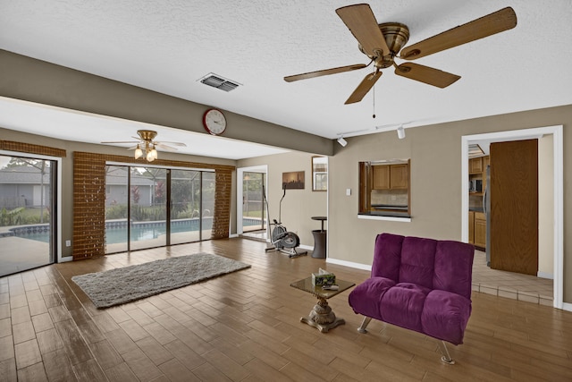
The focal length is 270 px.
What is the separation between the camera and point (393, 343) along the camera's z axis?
246 cm

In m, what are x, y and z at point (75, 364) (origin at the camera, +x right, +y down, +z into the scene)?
(-1.69, 1.39, 2.18)

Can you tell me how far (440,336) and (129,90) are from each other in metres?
3.40

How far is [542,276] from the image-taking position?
13.3ft

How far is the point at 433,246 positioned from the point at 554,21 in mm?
1882

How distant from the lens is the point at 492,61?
84.0 inches

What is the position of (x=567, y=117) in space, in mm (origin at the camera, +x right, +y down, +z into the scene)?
(3307, -862, 3195)

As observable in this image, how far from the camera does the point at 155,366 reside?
2.16 meters

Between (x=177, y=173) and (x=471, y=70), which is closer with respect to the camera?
(x=471, y=70)

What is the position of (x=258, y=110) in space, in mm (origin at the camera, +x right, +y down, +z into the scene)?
(-343, -1012, 3416)

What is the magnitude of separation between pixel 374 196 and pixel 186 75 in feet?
20.0

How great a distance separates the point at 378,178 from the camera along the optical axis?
705 cm

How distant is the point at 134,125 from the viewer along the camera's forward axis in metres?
4.02

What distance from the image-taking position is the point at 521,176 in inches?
165

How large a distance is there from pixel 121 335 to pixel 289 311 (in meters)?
1.69

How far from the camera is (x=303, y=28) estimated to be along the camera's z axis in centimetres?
169

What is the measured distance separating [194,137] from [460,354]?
4.68 metres

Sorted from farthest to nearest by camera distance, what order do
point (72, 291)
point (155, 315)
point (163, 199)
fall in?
point (163, 199) → point (72, 291) → point (155, 315)

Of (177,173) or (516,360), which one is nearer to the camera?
(516,360)

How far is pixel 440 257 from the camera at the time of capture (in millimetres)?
2588

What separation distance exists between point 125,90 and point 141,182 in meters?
4.45

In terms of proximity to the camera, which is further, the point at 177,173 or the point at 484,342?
the point at 177,173

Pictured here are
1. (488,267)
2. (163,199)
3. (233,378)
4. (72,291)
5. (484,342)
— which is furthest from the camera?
(163,199)
